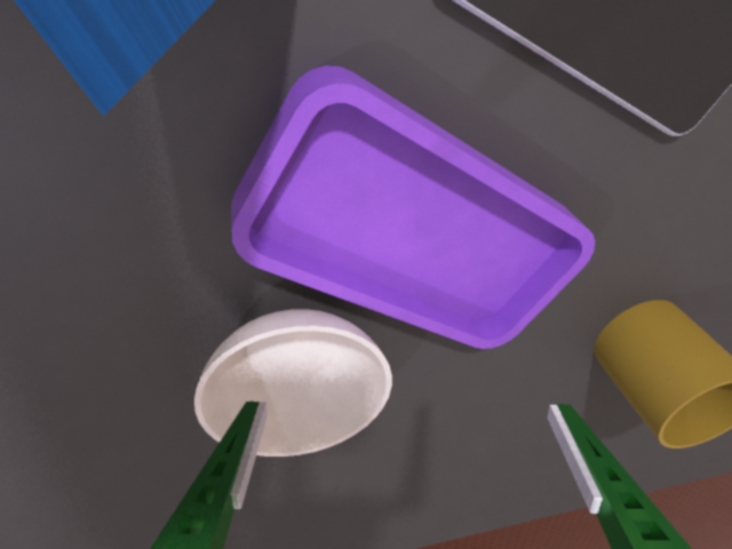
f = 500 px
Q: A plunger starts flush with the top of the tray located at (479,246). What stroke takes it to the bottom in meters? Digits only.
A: 0.017
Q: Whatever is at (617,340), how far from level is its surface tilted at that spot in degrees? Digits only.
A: 89
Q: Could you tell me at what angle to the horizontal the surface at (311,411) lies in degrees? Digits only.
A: 57
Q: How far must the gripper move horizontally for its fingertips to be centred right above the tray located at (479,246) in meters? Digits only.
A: 0.044
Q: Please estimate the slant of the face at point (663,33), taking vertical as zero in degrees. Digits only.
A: 90
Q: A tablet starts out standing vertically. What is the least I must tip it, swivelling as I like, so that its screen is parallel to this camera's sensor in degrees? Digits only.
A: 51
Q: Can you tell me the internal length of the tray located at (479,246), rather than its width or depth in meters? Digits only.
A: 0.161
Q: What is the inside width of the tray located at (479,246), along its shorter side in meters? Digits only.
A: 0.076
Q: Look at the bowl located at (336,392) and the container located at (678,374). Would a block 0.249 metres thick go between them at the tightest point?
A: no
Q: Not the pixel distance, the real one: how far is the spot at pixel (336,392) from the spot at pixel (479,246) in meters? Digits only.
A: 0.122
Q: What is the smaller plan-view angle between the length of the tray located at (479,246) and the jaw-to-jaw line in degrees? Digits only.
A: 34
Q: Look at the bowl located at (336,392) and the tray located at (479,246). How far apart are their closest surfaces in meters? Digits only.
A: 0.011
